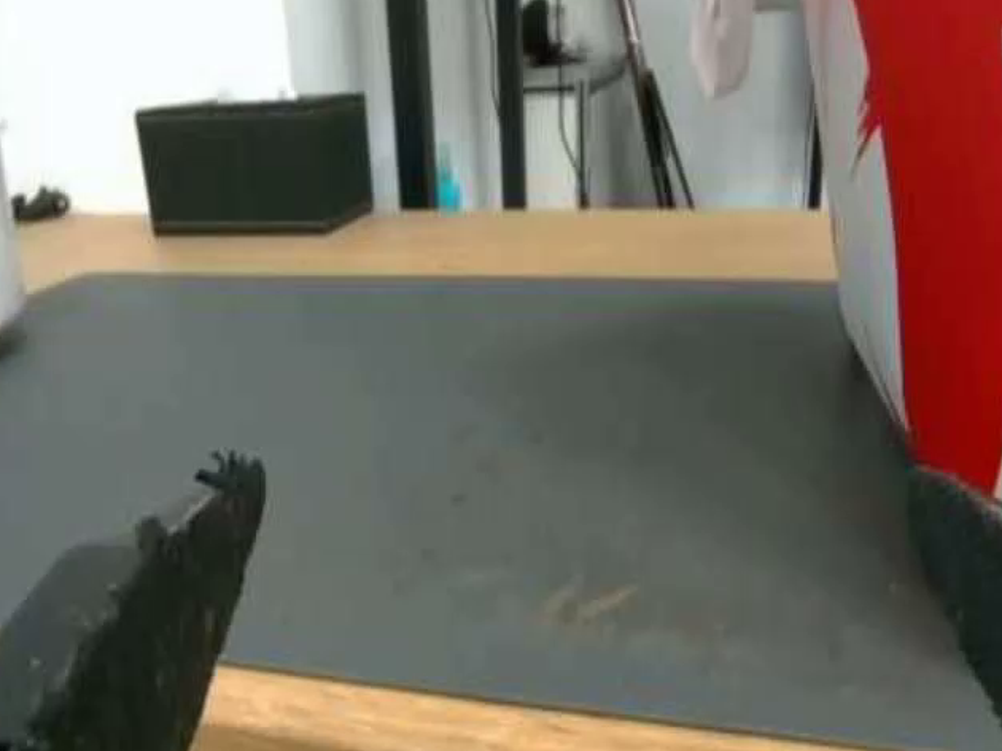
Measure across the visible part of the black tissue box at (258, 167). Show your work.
Physical size ≈ 22.5 cm
Edges: (145, 175), (367, 160)
Size in the image = √((367 − 145)² + (175 − 160)²) = 223 px
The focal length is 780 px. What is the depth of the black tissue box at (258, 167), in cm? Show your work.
Distance from the camera = focal length × physical size / size in the image = 780 × 22.5 / 223 = 78.7 cm
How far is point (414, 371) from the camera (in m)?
0.443
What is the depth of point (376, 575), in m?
0.284
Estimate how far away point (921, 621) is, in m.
0.250
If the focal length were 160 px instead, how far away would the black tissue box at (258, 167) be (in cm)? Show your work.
Distance from the camera = focal length × physical size / size in the image = 160 × 22.5 / 223 = 16.1 cm
